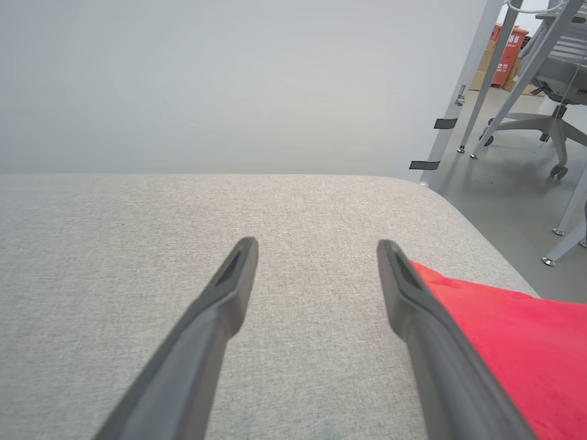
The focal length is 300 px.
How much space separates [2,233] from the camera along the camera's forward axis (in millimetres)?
261

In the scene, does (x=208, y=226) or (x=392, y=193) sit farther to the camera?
(x=392, y=193)

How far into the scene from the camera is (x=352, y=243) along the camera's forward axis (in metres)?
0.293

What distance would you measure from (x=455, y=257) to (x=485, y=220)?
1.059m

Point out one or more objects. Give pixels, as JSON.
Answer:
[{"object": "garment", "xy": [557, 360]}]

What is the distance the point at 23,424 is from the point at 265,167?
51.2cm

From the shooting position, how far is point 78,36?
1.466ft

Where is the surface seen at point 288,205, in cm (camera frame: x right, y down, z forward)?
(-0.5, -1.6, 33.8)

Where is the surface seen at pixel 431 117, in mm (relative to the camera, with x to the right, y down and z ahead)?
(269, -201, 571)

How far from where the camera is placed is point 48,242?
255 millimetres

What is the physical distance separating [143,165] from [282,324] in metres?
0.504

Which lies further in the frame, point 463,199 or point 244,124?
point 463,199

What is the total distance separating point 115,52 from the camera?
1.525ft

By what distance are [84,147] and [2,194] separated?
0.281m

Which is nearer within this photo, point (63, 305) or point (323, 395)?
point (323, 395)

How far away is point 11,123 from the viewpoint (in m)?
0.520

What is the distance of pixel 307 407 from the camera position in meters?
0.174

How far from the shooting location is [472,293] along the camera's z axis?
0.243 m
